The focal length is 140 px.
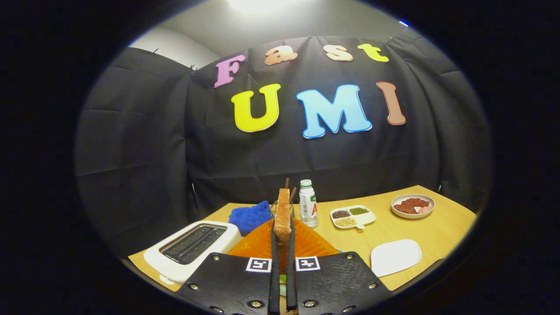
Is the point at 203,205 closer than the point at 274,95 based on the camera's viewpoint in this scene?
No

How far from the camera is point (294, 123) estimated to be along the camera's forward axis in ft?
2.34

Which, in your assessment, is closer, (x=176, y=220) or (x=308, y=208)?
(x=308, y=208)

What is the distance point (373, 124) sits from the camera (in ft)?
1.98

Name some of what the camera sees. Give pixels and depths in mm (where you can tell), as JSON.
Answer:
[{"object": "table", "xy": [420, 227]}, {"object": "white toaster", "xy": [192, 247], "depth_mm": 167}, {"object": "white tray", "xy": [396, 257]}, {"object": "orange plate", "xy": [258, 243], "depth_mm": 90}]

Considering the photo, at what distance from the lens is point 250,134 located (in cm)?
77.7

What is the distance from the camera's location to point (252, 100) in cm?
76.1

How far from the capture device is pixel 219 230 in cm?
24.5

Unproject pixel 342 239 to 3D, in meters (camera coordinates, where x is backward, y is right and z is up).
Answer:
(-0.360, 0.181, -0.274)

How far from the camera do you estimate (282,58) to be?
68.9 cm

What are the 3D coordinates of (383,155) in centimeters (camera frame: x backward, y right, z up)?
(-61.7, 51.5, 4.3)

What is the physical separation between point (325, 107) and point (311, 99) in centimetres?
9.1

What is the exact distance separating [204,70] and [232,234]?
4.454 ft

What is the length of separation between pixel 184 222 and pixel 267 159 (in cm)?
85.7

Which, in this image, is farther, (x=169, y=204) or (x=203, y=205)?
(x=203, y=205)

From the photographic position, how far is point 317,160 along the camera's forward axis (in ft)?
2.29

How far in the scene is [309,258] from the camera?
0.06 m

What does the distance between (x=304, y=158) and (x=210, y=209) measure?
0.80 meters
